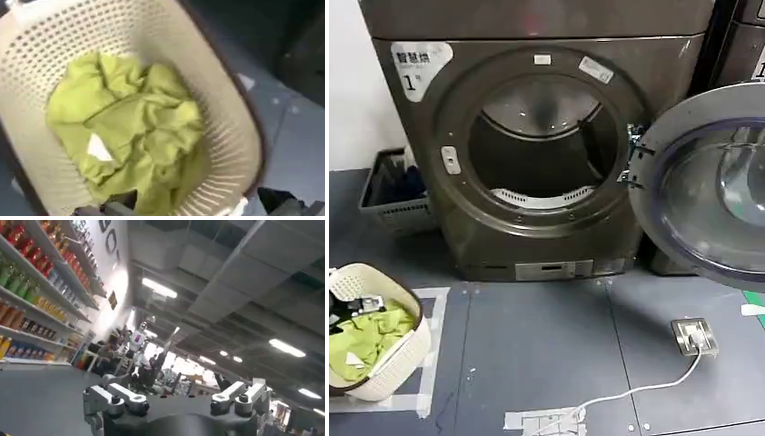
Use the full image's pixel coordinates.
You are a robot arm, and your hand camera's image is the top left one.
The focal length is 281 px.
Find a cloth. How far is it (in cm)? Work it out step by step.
Location: (132, 136)
Edge pixels: (46, 107), (201, 154)
Size in pixels = sqrt((201 - 46)**2 + (154 - 107)**2) = 162 px
Physical size ~ 30.3 cm
Distance from the camera = focal length * physical size / size in pixels = 281 * 30.3 / 162 = 52.6 cm
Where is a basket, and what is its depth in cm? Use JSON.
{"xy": [19, 72], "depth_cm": 45.1}
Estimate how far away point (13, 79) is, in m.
0.44
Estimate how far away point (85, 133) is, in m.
0.50
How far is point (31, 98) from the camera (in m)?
0.48
